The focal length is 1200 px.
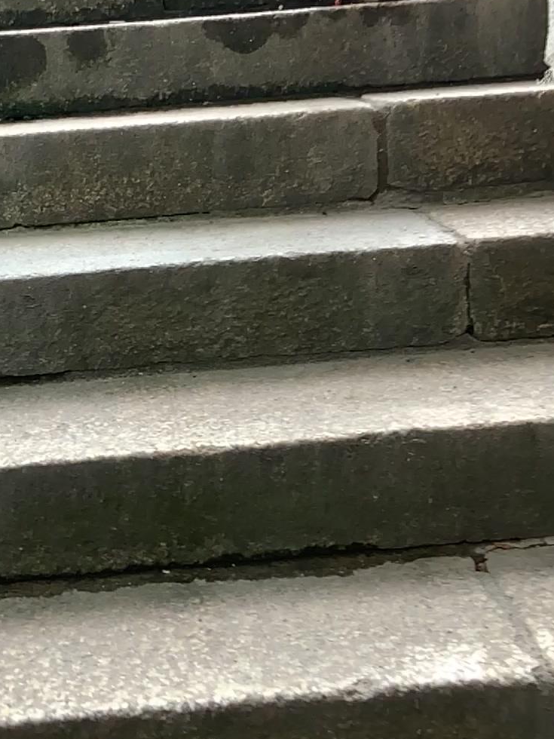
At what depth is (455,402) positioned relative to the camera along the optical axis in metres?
1.64

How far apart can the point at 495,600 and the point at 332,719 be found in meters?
0.27

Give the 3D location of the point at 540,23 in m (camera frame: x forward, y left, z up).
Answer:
(2.45, -0.53, 0.70)

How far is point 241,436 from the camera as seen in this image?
1.57m

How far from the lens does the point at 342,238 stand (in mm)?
1924

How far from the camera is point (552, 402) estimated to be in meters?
1.64

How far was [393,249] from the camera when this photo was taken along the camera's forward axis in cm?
187

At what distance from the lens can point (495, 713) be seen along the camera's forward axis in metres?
1.34

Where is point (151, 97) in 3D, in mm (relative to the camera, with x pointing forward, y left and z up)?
(2375, 253, 546)

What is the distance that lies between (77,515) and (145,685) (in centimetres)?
31

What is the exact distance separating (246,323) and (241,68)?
0.78m

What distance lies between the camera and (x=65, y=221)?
2.10 metres

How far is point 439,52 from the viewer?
8.10ft

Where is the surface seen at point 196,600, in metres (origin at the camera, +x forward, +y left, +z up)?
(1.51, 0.10, -0.29)

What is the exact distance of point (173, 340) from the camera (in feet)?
6.04
